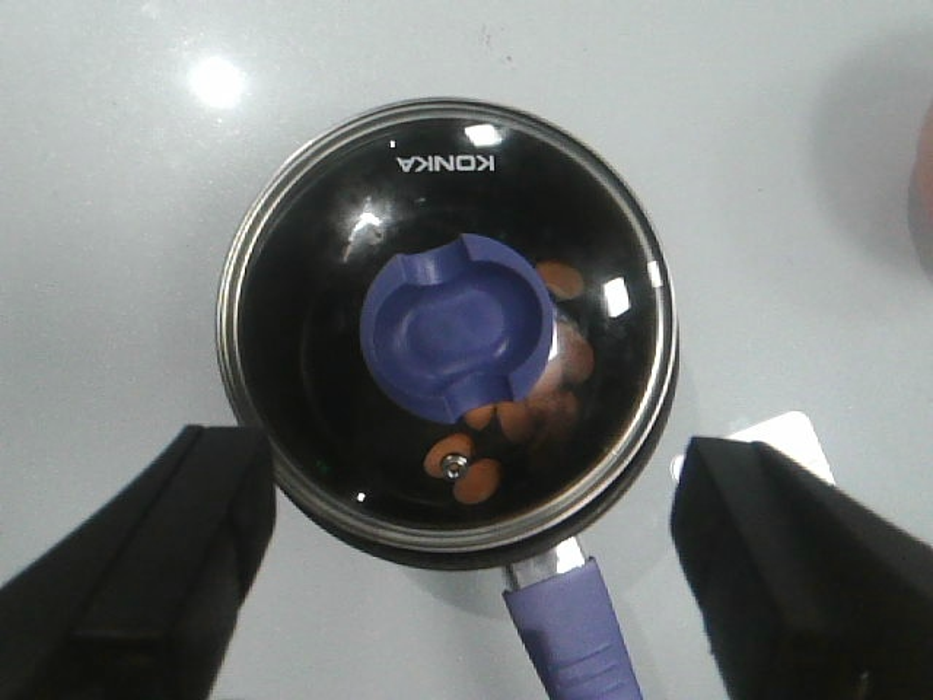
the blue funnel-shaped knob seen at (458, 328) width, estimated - 2.5 inches
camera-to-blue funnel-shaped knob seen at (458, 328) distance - 9.1 inches
